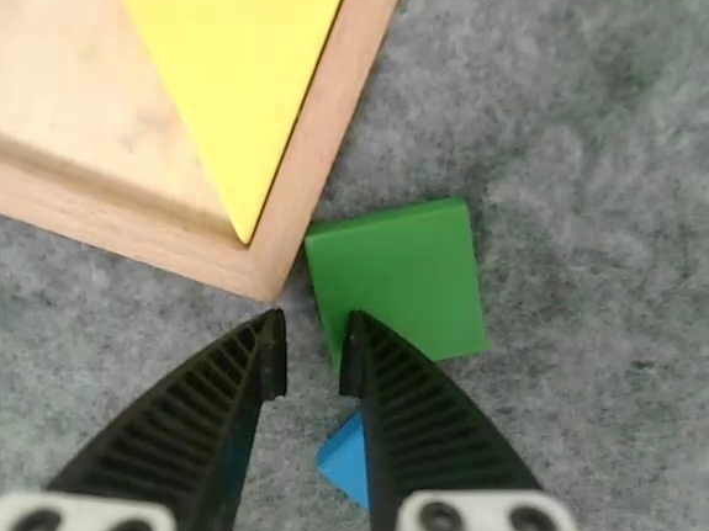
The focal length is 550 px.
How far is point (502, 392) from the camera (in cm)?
13.8
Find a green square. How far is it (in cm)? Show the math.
Location: (395, 280)
Edges: (315, 298), (477, 273)
Size in the image = √((477 - 315)² + (298 - 273)²) = 164 px
Real size ≈ 3.6 cm
Depth = focal length × real size / size in the image = 550 × 3.6 / 164 = 12.1 cm
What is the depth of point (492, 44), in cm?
12.1
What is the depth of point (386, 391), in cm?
10.0
